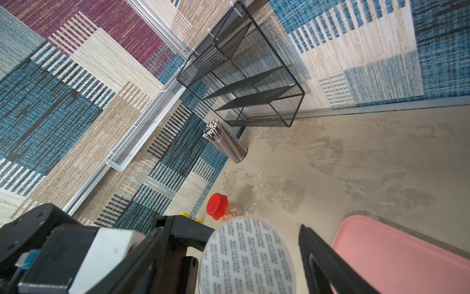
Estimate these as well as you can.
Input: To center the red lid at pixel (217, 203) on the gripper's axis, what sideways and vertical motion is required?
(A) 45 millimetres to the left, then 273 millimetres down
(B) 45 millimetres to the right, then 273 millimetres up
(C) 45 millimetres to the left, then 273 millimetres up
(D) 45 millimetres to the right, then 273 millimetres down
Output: A
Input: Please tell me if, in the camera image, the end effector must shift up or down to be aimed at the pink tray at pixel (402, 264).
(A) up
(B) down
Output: B
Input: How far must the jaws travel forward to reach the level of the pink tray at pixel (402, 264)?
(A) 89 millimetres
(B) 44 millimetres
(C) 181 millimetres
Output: A
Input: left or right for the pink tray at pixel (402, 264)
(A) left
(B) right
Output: B
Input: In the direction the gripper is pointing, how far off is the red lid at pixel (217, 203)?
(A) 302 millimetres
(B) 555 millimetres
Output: A
